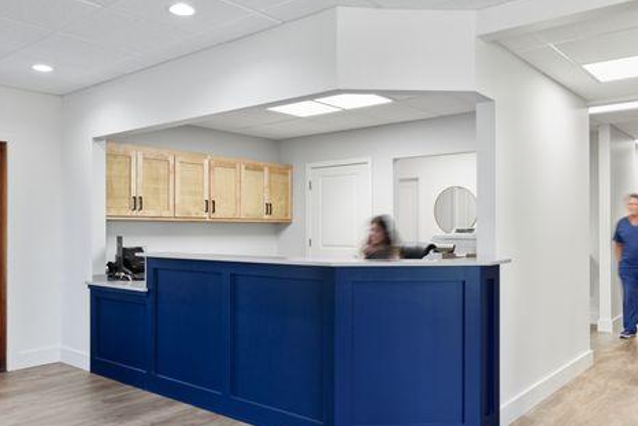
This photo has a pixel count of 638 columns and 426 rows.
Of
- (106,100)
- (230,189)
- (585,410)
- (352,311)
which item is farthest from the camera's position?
(230,189)

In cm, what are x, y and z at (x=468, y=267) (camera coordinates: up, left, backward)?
(-31, -85, -326)

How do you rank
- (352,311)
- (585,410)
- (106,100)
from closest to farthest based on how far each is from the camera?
(352,311)
(585,410)
(106,100)

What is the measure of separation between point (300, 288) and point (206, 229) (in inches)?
134

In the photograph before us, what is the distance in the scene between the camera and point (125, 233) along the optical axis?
19.0 feet

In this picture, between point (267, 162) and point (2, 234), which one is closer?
point (2, 234)

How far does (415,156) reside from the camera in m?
6.13

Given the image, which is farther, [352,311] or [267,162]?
[267,162]

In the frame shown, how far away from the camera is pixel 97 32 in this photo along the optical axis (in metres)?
3.77

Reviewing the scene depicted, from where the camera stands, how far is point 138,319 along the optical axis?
454 centimetres

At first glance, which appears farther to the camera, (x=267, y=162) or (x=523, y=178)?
(x=267, y=162)

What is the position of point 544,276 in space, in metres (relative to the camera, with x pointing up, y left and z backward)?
(-0.46, -1.64, -4.15)

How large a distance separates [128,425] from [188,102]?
2.22 m

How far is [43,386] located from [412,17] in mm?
3894

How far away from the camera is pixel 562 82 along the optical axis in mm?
4500

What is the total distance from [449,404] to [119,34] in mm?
3099

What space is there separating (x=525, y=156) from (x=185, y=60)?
2532 millimetres

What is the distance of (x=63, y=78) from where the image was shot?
16.0ft

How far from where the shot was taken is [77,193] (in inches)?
207

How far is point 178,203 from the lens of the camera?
233 inches

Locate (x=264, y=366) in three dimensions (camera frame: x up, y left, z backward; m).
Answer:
(-0.95, 0.33, -3.62)

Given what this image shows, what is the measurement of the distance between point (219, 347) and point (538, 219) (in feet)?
7.81

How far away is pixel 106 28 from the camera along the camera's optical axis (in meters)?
3.69
